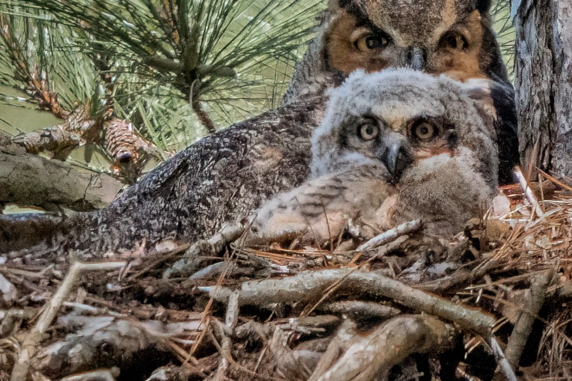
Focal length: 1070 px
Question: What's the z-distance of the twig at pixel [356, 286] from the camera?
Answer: 80.2 cm

